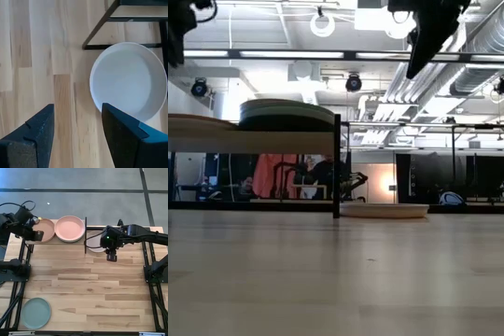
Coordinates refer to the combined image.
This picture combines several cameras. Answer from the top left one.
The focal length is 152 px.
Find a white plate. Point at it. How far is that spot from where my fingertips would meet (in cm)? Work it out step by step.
Where the fingertips would meet: pixel (79, 110), depth ~ 10.9 cm
White plate: pixel (129, 79), depth ~ 35.9 cm
Ahead = object depth - fingertip depth = 35.9 - 10.9 = 25.0 cm
Right of the fingertips ~ 14.1 cm
Down from the fingertips ~ -2.9 cm
Total distance = sqrt(ahead**2 + right**2 + down**2) = sqrt(25.0**2 + 14.1**2 + (-2.9)**2) = 28.8 cm
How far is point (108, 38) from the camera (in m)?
0.359
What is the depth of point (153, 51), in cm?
37.3
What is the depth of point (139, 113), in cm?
35.5
